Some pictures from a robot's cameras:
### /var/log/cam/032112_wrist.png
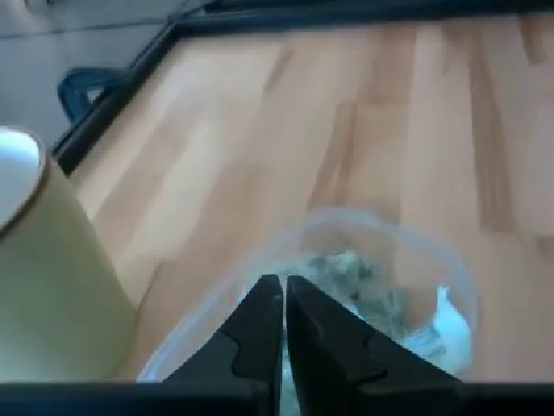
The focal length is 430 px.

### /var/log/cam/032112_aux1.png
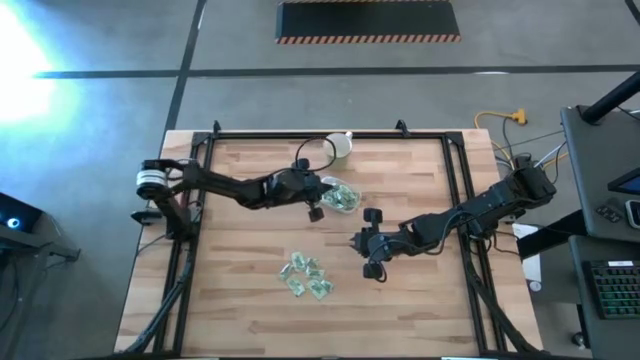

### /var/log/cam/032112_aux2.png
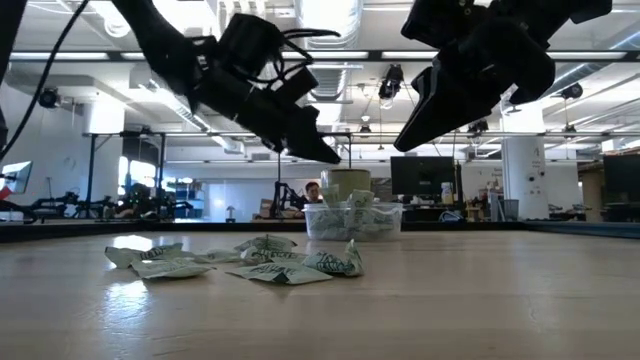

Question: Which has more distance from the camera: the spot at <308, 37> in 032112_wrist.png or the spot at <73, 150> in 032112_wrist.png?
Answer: the spot at <308, 37> in 032112_wrist.png

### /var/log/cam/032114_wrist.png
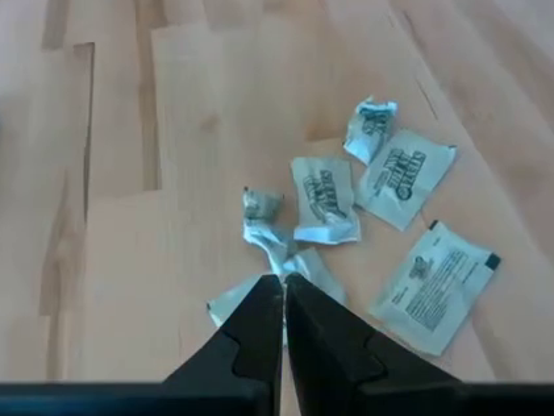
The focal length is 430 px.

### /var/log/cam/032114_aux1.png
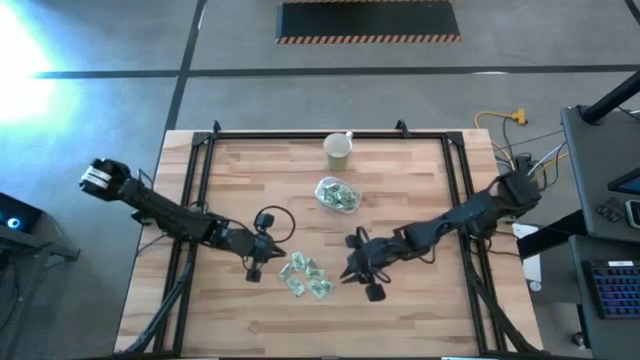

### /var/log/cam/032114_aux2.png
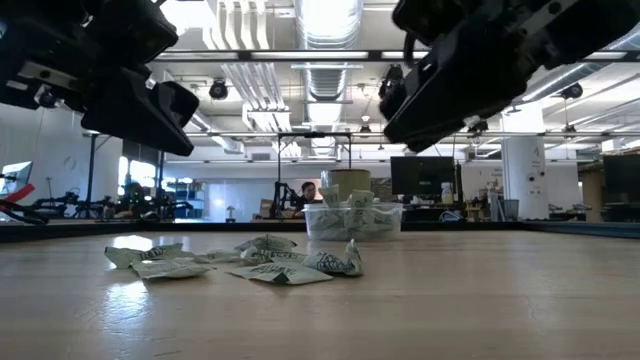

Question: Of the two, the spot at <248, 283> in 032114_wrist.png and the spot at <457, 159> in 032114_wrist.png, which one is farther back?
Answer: the spot at <457, 159> in 032114_wrist.png

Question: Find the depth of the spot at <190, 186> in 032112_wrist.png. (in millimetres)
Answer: about 322 mm

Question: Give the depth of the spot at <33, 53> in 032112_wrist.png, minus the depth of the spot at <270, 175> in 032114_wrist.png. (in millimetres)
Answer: 2562 mm

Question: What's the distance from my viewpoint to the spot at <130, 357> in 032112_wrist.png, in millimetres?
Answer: about 228 mm

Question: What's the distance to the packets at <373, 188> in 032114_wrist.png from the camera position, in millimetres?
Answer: about 230 mm

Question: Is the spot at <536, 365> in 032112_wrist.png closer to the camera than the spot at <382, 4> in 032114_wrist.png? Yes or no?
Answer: yes

